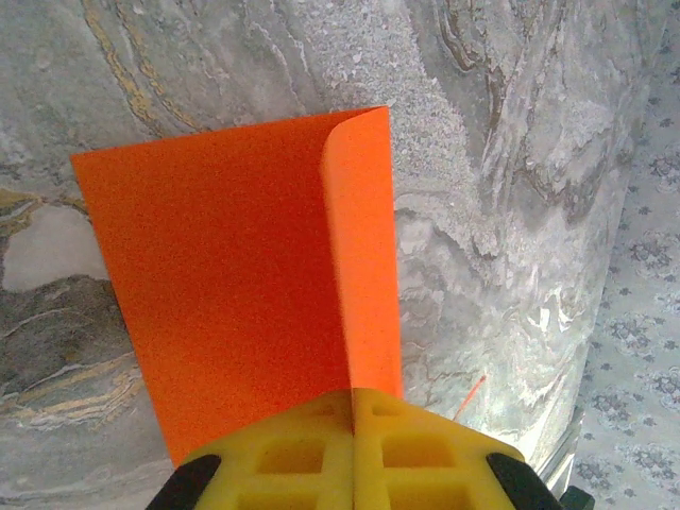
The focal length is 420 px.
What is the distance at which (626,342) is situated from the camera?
1.932 ft

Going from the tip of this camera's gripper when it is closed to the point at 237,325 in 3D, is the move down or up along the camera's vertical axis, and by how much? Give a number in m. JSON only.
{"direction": "up", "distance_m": 0.017}

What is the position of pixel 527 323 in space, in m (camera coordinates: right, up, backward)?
(0.144, -0.054, -0.328)

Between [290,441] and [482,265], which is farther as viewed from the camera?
[482,265]

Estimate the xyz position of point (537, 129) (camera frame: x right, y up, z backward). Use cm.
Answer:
(12.0, 7.9, -25.9)

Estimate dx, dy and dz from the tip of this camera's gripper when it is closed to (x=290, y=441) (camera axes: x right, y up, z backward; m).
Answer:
(-0.011, 0.003, 0.022)

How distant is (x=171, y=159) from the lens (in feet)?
0.285

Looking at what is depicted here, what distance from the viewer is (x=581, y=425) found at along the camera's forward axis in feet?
2.085

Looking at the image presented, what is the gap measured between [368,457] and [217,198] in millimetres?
62

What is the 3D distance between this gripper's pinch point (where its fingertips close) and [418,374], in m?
0.129

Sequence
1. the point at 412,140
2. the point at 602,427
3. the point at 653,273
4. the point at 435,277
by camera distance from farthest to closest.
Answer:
1. the point at 602,427
2. the point at 653,273
3. the point at 435,277
4. the point at 412,140

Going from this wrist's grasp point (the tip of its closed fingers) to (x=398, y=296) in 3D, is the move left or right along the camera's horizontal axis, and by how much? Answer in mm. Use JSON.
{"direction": "right", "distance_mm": 23}

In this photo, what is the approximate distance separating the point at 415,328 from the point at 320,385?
9.3 cm

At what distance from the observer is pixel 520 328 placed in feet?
1.041

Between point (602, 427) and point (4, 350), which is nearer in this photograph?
point (4, 350)

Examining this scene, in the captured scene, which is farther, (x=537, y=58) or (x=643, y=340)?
(x=643, y=340)

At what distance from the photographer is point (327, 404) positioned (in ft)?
0.269

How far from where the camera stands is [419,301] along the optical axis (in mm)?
199

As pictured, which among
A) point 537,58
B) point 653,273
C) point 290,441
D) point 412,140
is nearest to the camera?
point 290,441

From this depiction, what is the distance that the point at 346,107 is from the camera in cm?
13.8

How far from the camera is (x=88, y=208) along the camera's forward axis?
0.286 ft

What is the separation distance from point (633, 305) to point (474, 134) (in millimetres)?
525

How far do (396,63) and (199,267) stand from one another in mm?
105

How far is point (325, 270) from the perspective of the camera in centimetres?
10.8

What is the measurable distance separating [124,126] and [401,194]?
10.6cm

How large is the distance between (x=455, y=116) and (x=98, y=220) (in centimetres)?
15.2

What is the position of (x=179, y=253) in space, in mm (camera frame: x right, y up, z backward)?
(-37, 1, -93)
